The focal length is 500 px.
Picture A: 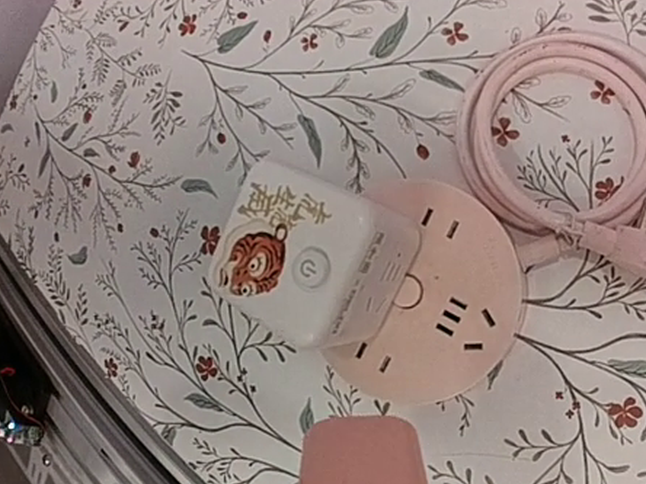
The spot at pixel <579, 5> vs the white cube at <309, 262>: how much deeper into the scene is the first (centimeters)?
5.0
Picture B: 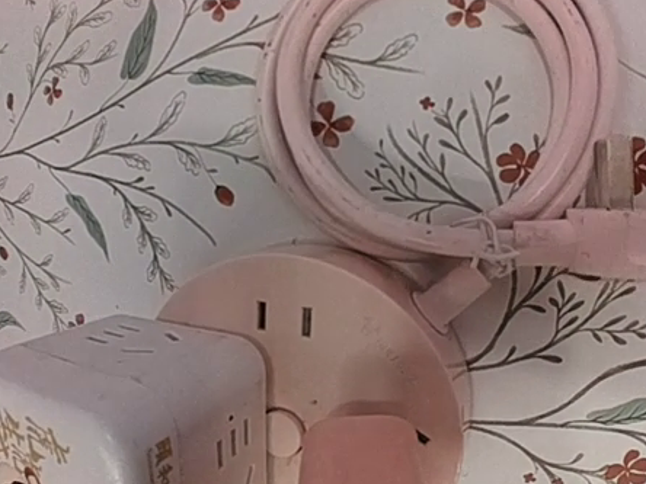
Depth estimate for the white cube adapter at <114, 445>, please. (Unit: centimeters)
7.7
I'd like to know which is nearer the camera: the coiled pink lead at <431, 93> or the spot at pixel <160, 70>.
coiled pink lead at <431, 93>
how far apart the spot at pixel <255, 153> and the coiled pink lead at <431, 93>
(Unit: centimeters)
5.9
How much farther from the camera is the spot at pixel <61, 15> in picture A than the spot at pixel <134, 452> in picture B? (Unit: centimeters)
34.3
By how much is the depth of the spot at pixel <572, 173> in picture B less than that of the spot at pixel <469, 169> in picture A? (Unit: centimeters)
9.8
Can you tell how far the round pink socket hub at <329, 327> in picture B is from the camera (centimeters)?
12.2
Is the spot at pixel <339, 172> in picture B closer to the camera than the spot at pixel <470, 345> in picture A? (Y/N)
Y
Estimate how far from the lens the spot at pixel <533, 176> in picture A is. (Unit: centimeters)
21.9
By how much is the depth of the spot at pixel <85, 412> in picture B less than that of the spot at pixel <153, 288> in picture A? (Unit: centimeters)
23.7
